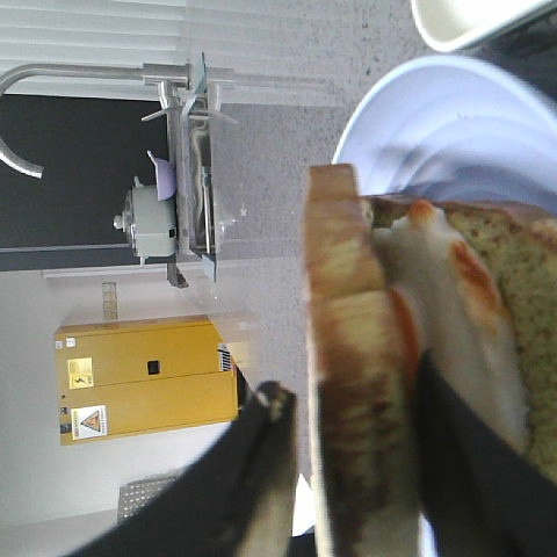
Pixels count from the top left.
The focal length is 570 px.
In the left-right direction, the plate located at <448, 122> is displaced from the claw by 3 cm to the right.
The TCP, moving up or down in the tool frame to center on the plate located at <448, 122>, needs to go 5 cm up.
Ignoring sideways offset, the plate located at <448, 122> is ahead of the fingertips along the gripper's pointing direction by 11 cm.
